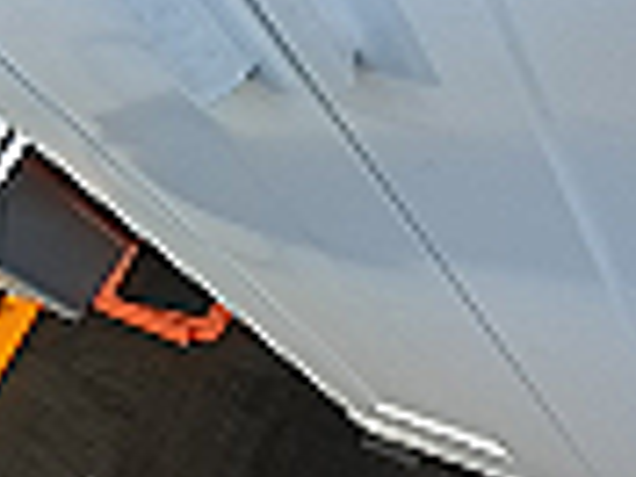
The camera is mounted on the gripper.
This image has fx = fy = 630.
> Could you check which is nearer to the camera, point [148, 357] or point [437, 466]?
Point [437, 466].
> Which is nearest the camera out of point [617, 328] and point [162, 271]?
Looks like point [617, 328].
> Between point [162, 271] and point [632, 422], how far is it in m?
About 1.208 m apart.
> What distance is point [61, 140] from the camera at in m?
Close to 0.581 m.
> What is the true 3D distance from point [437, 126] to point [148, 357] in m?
Around 1.293 m.
